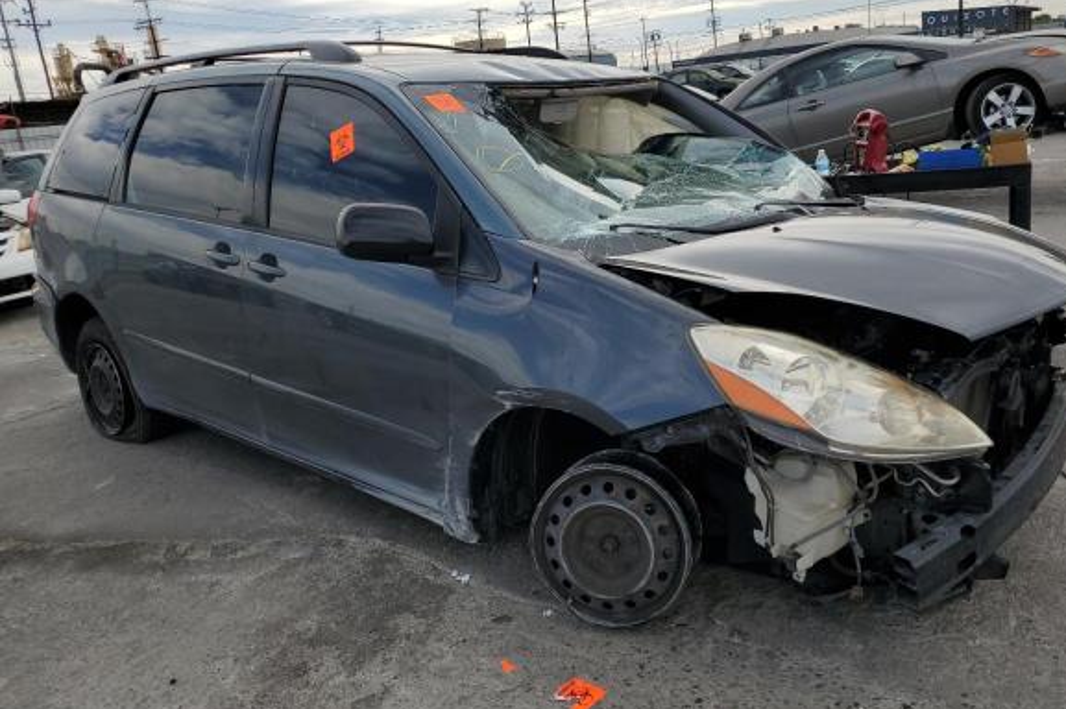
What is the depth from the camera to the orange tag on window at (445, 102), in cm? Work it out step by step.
Edges: (424, 99), (464, 104)
Physical size parallel to the image plane ≈ 14.1 cm
Size in the image = sqrt((464 - 424)^2 + (104 - 99)^2) = 40 px
Focal length ≈ 970 px
Distance = focal length * physical size / size in the image = 970 * 14.1 / 40 = 341.9 cm
